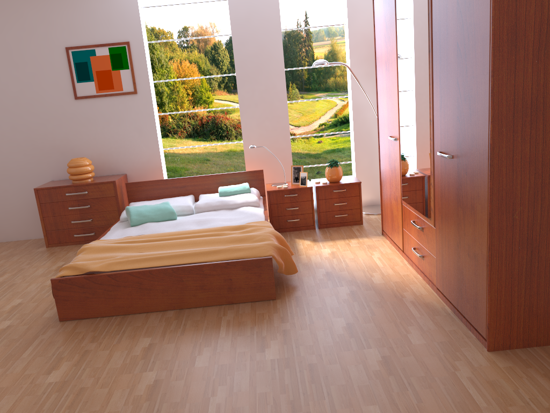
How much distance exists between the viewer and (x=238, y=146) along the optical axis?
7.19 meters

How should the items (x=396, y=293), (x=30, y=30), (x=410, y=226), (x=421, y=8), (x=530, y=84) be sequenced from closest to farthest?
1. (x=530, y=84)
2. (x=421, y=8)
3. (x=396, y=293)
4. (x=410, y=226)
5. (x=30, y=30)

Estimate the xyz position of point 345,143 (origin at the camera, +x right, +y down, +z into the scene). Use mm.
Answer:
(1040, -922, 7016)

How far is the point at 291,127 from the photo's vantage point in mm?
7095

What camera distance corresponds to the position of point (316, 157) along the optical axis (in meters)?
7.15

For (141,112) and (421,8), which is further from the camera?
(141,112)

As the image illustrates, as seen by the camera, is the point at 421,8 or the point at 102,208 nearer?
the point at 421,8

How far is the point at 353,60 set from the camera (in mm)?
4956

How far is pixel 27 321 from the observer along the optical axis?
3161 millimetres

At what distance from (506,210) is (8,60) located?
4830 millimetres

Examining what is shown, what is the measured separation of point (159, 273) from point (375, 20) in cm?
258

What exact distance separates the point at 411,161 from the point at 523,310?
1.28 metres

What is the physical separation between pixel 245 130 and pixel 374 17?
71.2 inches

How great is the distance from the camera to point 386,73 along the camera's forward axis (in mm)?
3633

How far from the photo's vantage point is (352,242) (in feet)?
13.6

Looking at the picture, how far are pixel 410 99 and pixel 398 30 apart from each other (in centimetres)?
51

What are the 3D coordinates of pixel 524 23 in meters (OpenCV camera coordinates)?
(1.04, -0.76, 1.98)

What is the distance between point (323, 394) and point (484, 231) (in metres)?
1.06

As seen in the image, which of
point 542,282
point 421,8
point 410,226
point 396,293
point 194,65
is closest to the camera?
point 542,282

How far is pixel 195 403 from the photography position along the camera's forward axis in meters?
2.15

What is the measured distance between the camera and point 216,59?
690 centimetres

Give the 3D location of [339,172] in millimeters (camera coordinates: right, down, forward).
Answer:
(614, -326, 4556)

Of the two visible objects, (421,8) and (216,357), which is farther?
(421,8)
